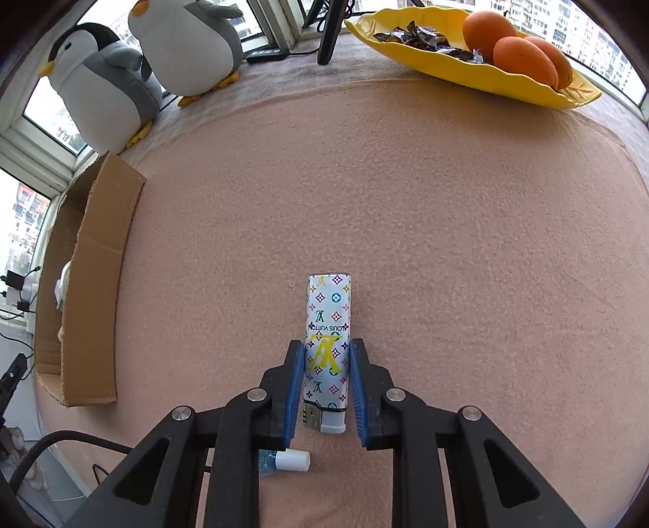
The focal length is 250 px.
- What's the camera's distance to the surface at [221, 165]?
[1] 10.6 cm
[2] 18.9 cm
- [2] 18.9 cm
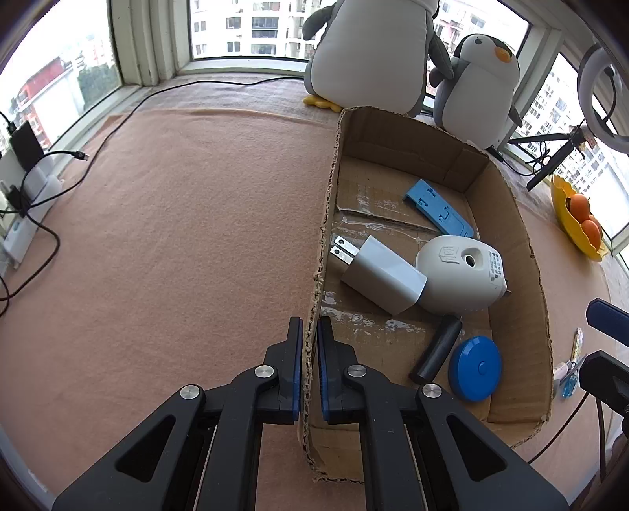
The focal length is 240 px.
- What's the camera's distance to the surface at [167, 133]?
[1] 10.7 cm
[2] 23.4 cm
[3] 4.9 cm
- [2] 23.4 cm
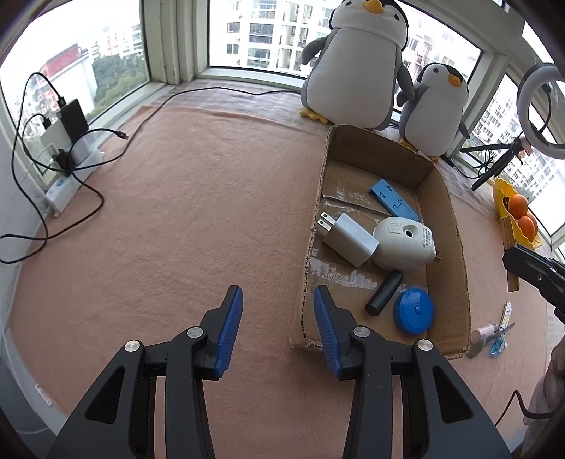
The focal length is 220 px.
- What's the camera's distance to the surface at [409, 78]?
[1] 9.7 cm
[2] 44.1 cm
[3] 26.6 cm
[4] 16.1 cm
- [3] 26.6 cm
